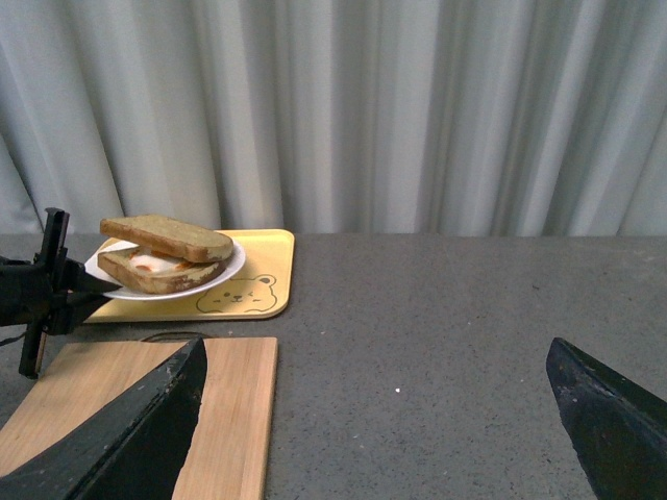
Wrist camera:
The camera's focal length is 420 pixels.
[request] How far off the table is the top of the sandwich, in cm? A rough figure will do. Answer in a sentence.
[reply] It reaches 11 centimetres.
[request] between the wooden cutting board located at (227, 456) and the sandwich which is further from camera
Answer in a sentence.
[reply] The sandwich is more distant.
